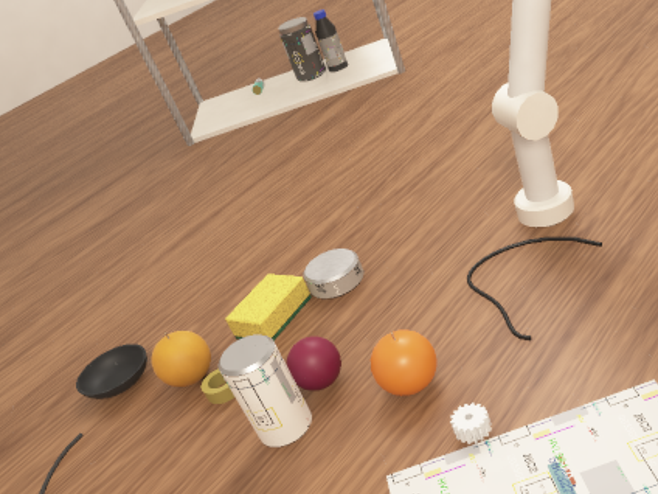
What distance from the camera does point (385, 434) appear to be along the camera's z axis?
0.808 m

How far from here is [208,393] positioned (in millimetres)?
956

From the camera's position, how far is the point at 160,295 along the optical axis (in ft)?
4.158

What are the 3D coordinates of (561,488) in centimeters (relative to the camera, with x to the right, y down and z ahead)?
(21.7, 22.7, 66.3)

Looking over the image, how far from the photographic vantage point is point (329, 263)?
43.01 inches

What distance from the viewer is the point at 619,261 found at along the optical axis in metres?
0.913

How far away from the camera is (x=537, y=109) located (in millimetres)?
955

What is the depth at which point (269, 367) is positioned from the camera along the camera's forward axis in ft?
2.627

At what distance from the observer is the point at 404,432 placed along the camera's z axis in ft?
2.622

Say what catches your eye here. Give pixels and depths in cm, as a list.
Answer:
- sponge (269, 306): 104.3 cm
- ball (314, 362): 87.3 cm

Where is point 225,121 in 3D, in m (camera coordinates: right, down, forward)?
(-0.250, -0.304, 1.893)
